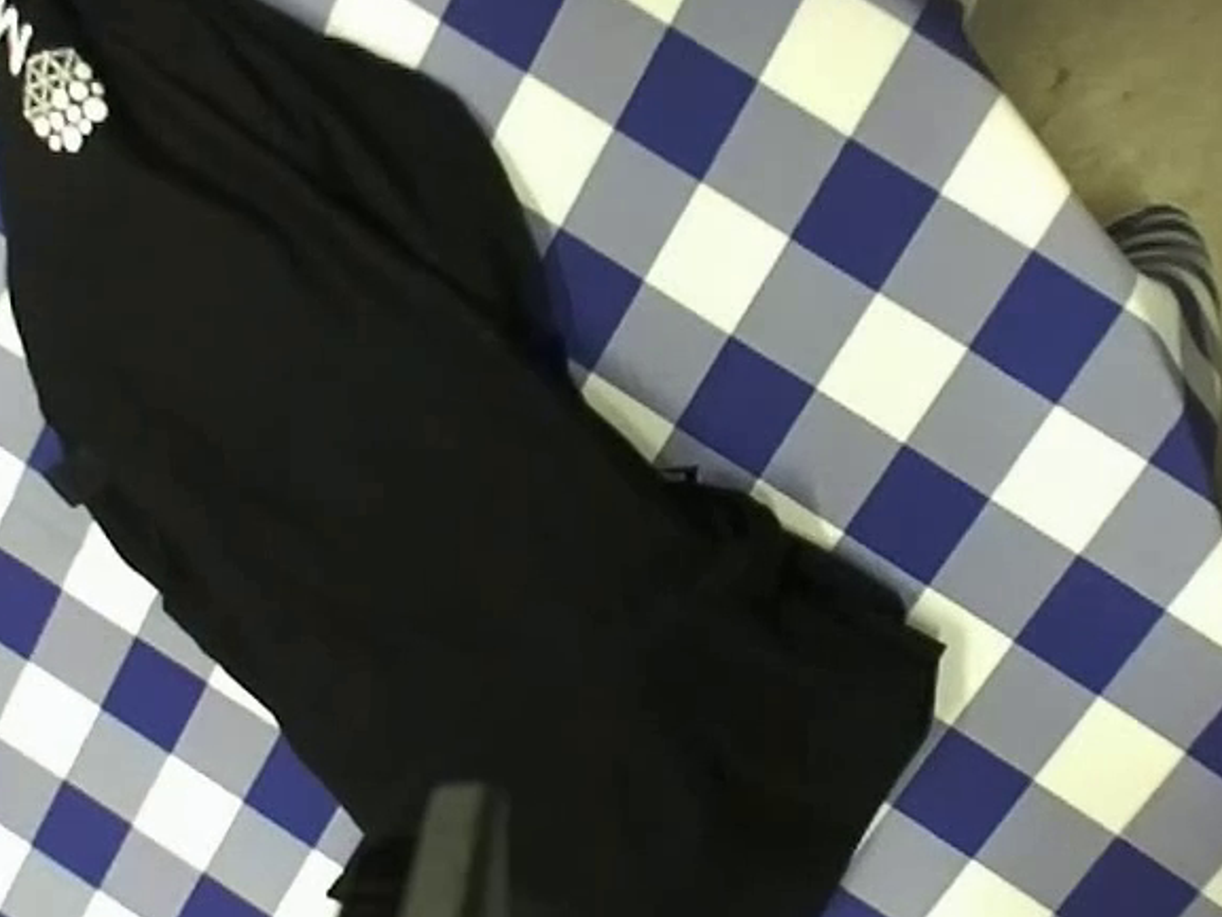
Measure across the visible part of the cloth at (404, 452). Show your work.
Actual size ≈ 21.8 cm
Opposite edges: (195, 636), (551, 323)
Size in pixels = √((551 - 195)² + (636 - 323)²) = 474 px
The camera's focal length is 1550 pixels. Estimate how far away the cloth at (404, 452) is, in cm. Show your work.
Depth = focal length · actual size / size in pixels = 1550 · 21.8 / 474 = 71.3 cm
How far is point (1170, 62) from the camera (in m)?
1.321
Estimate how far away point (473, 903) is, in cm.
13.2
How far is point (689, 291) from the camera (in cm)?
63.6
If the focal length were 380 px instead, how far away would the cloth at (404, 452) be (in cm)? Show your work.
Depth = focal length · actual size / size in pixels = 380 · 21.8 / 474 = 17.5 cm
